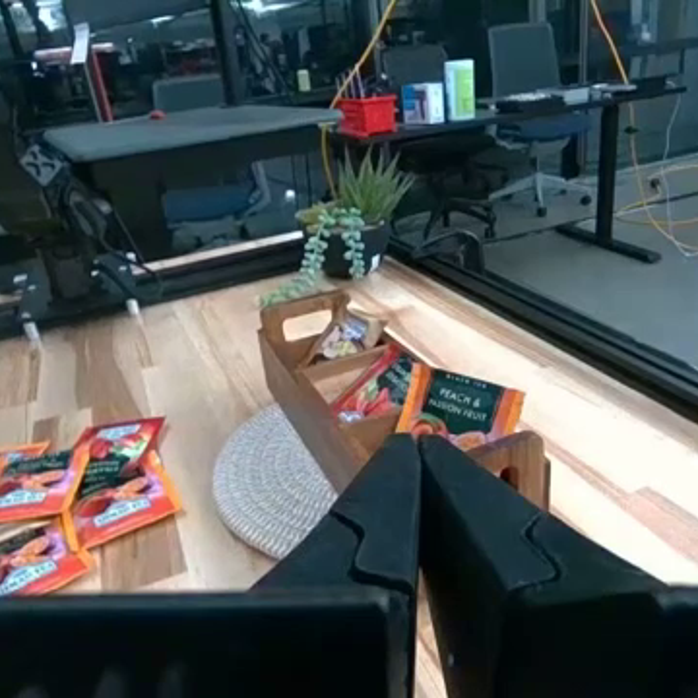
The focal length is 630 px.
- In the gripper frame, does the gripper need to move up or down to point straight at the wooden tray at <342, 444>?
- Down.
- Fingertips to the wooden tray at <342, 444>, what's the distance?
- About 23.1 cm.
